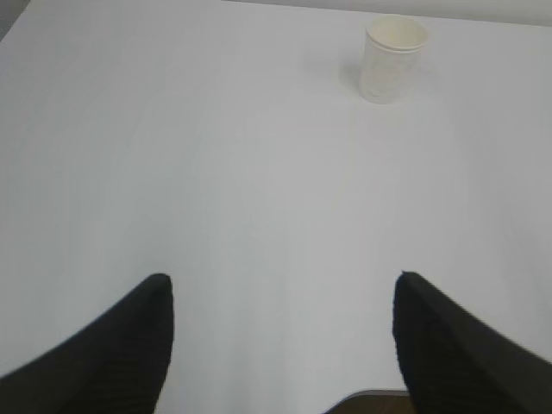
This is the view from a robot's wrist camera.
1. Identify whichever of the spot at pixel (133,341) and the spot at pixel (516,271) lies farther from the camera.
spot at pixel (516,271)
2. Checking: how far is the spot at pixel (51,261) from my camera right now (millimetres)? Number only.
379
3. Give me the range from the camera to the spot at pixel (144,323). (in millimetres) Number only.
96
4. Give me the depth of the spot at pixel (549,212). (in millimetres) Number only.
449
5. What's the z-distance of the spot at pixel (322,114) from the camera (millimetres)? Number only.
524
